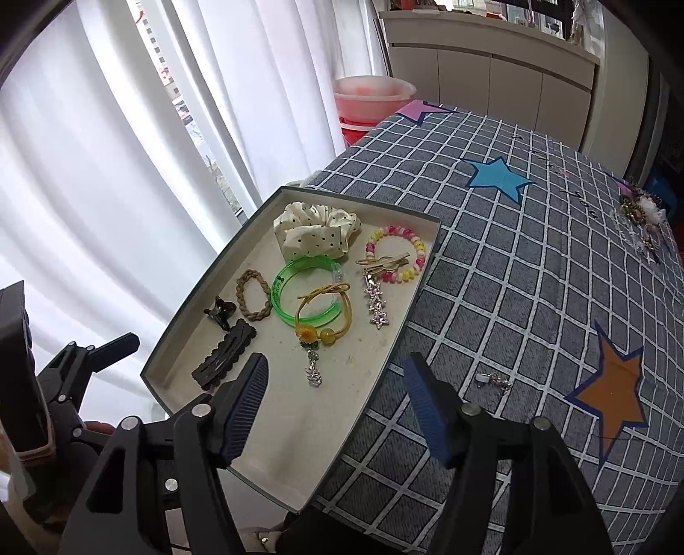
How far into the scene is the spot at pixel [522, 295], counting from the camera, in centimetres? 22 cm
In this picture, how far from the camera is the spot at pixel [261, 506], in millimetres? 192 mm
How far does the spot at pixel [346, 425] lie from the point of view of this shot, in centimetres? 19 cm
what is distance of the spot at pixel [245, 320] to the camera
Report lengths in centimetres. 26 cm
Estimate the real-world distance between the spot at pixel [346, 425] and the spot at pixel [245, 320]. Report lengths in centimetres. 15 cm
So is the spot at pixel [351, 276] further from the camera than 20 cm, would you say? yes
